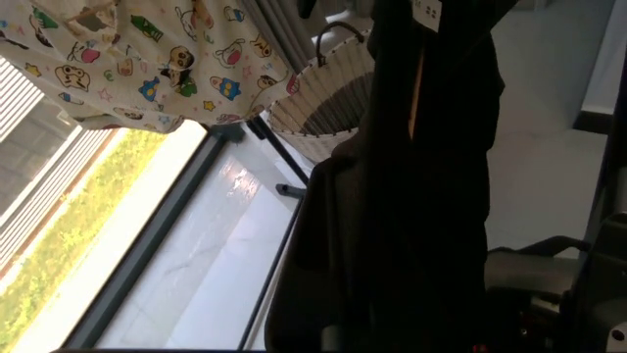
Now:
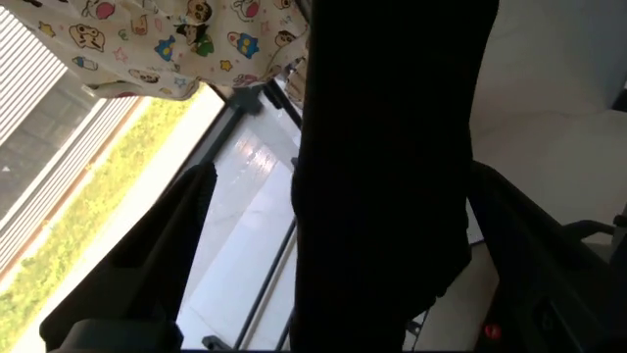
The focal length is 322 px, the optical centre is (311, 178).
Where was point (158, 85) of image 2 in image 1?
[142, 121]
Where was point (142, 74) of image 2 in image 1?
[126, 111]
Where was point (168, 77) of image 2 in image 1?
[152, 115]
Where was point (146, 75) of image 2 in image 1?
[130, 112]
